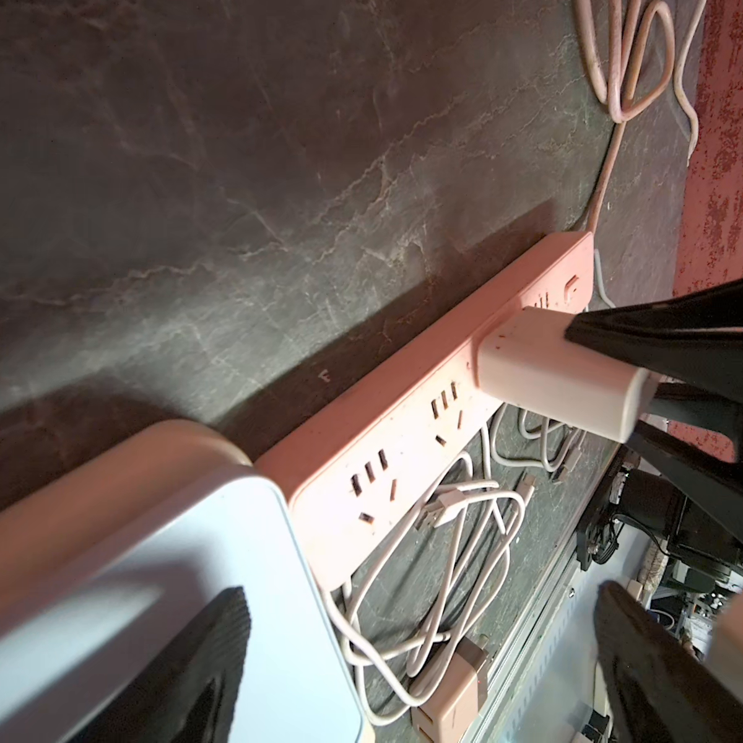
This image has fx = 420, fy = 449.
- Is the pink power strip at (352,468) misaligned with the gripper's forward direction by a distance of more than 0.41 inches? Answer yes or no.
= Yes.
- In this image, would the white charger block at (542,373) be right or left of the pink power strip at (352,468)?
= right
